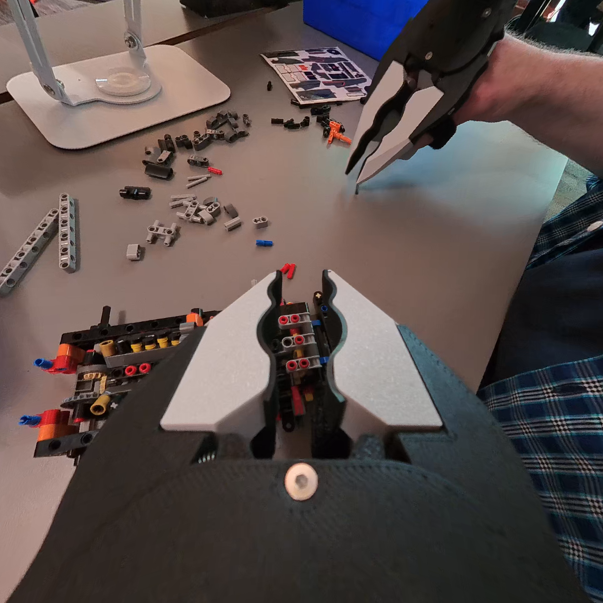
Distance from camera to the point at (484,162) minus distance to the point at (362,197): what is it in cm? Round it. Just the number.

5

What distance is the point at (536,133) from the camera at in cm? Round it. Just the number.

28

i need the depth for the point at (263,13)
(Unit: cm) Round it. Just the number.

49

